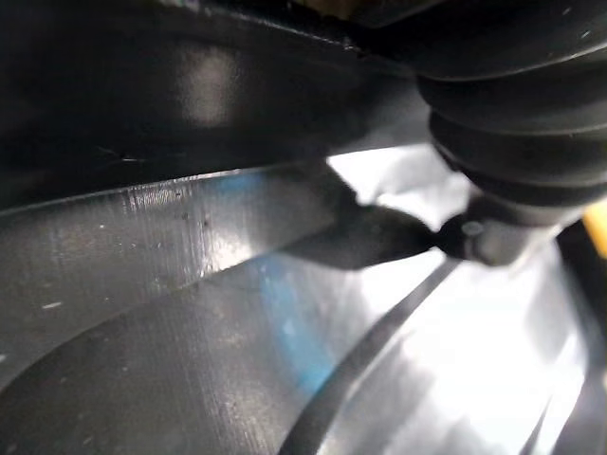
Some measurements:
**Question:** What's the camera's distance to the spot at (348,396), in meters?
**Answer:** Approx. 0.103 m

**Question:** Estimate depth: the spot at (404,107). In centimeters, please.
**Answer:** Approx. 9.9 cm

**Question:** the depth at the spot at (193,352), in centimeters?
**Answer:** Approx. 8.2 cm

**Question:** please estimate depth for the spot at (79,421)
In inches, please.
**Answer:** Approx. 2.6 in

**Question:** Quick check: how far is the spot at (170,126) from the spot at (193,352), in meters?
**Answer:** Approx. 0.061 m

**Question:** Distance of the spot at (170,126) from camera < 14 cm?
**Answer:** Yep

